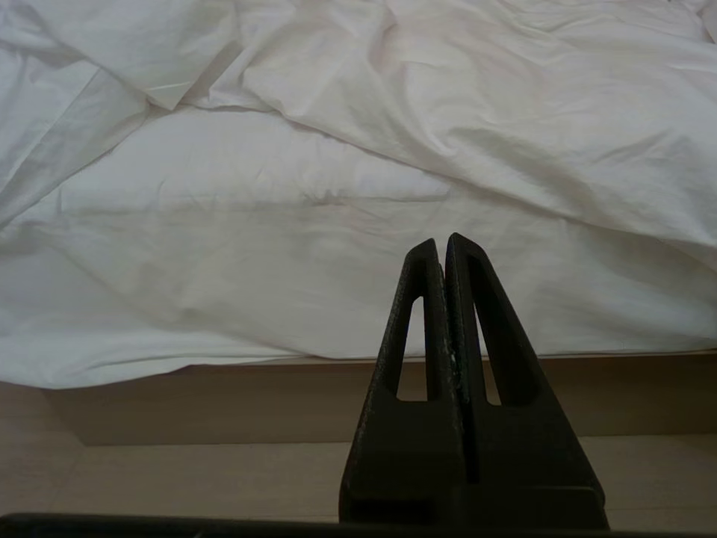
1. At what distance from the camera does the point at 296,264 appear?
~547 millimeters
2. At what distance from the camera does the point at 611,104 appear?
~451 millimeters
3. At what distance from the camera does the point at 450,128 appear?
~473 millimeters
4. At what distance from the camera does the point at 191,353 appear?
~615 millimeters
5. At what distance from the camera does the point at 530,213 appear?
~489 millimeters
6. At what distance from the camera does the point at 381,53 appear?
~535 millimeters
